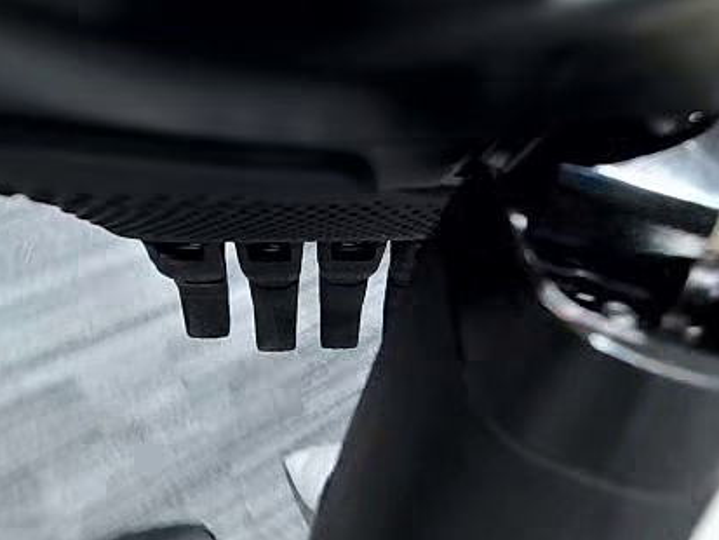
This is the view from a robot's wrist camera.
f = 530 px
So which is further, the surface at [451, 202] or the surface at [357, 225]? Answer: the surface at [357, 225]
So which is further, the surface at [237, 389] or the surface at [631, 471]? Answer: the surface at [237, 389]
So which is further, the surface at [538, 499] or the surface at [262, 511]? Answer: the surface at [262, 511]
